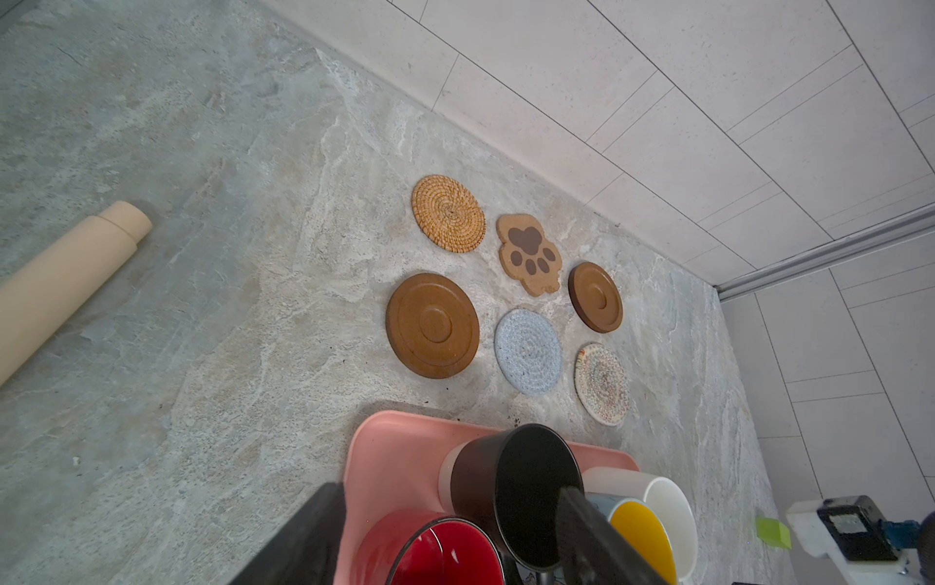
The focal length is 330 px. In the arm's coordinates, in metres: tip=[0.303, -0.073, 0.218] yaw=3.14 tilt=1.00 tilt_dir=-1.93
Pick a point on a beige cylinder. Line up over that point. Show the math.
Beige cylinder: at (65, 272)
Where the gripper would land: (319, 488)
Offset right in the picture ≈ -0.180 m
Offset up in the picture ≈ 0.122 m
Picture right, in the arm's axes = (cos(yaw), sin(yaw)) = (cos(3.14), sin(3.14)) = (-1.000, 0.002)
Picture up, in the arm's axes = (-sin(yaw), cos(yaw)) = (-0.002, -1.000)
Move = offset right · picture right + offset up · picture up = -0.180 · (-1.000, 0.002) + 0.122 · (-0.002, -1.000) = (0.180, -0.122) m
New position = tip + move = (0.303, -0.073) + (0.180, -0.122) = (0.483, -0.195) m
Distance to move = √(0.180² + (-0.122)²) = 0.217 m
Already lined up (within 0.02 m)? 0.217 ≥ 0.02, so no
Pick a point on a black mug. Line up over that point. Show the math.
Black mug: at (516, 491)
Where the gripper would land: (319, 488)
Offset right in the picture ≈ 0.160 m
Offset up in the picture ≈ -0.005 m
Picture right, in the arm's axes = (cos(yaw), sin(yaw)) = (cos(3.14), sin(3.14)) = (-1.000, 0.002)
Picture up, in the arm's axes = (-sin(yaw), cos(yaw)) = (-0.002, -1.000)
Move = offset right · picture right + offset up · picture up = 0.160 · (-1.000, 0.002) + (-0.005) · (-0.002, -1.000) = (-0.160, 0.005) m
New position = tip + move = (0.303, -0.073) + (-0.160, 0.005) = (0.143, -0.068) m
Distance to move = √((-0.160)² + 0.005²) = 0.160 m
Already lined up (within 0.02 m)? 0.160 ≥ 0.02, so no
